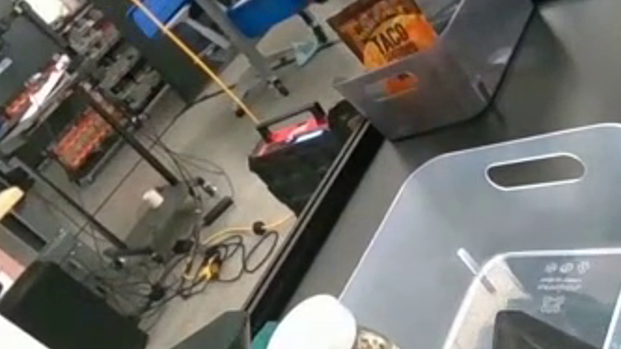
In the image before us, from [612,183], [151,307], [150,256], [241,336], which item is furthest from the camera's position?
[150,256]

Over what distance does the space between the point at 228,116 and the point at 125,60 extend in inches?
59.53

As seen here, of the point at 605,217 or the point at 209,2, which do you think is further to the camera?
the point at 209,2

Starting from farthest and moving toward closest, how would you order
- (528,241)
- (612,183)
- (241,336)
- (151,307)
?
1. (151,307)
2. (528,241)
3. (612,183)
4. (241,336)

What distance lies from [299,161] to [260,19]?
1759mm

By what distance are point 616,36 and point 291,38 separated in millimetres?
4241

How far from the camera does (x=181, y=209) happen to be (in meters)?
3.582

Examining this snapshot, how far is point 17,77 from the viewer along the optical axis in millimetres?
3183

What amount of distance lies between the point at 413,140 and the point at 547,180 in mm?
247

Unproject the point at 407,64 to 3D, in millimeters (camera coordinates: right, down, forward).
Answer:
(82, -92, 521)

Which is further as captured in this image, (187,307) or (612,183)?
(187,307)

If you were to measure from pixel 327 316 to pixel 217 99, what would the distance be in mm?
4978

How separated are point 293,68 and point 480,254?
4037 millimetres

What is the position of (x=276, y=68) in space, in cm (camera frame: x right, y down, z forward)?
(-24.4, -76.5, 449.8)

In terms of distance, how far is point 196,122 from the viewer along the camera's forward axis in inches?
201.82

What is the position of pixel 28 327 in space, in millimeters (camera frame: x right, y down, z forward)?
(-1158, 629, 2441)

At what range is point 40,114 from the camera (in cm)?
316.4

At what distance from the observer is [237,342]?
3.55 inches

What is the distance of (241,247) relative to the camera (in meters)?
2.859

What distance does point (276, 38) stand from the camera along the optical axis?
4.749 meters

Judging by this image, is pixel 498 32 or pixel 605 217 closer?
pixel 605 217

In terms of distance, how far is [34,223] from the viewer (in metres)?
3.147

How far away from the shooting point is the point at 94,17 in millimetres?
5073
